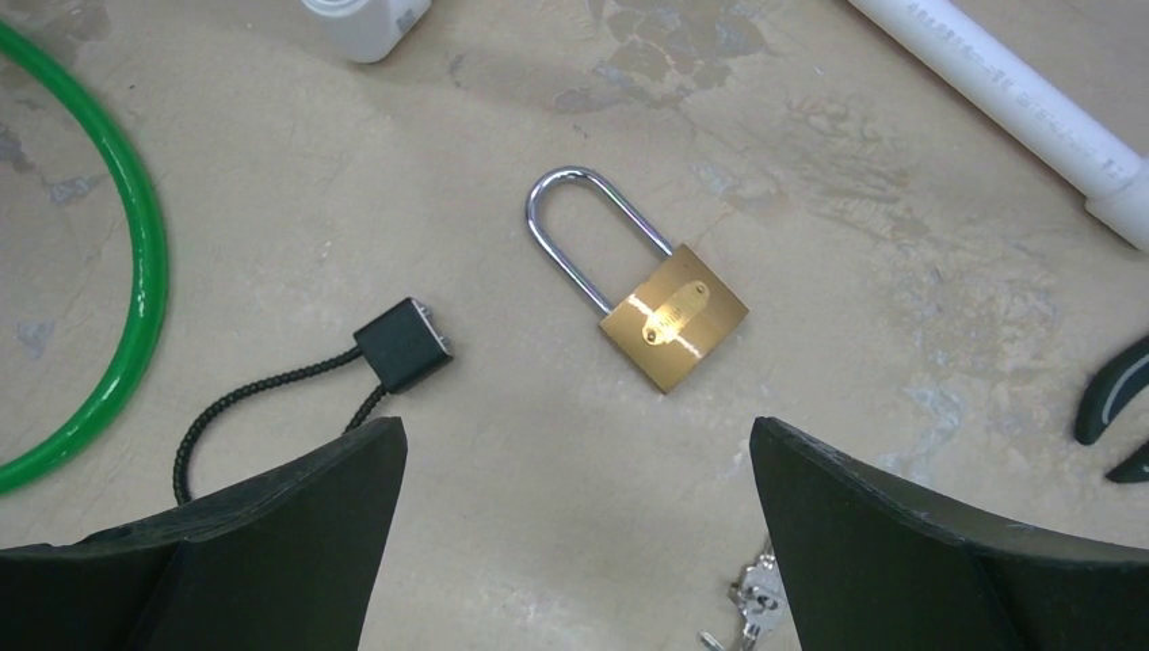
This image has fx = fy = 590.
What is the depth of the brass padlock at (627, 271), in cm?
27.8
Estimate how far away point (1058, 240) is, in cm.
30.1
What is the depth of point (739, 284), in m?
0.289
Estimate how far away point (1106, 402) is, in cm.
28.3
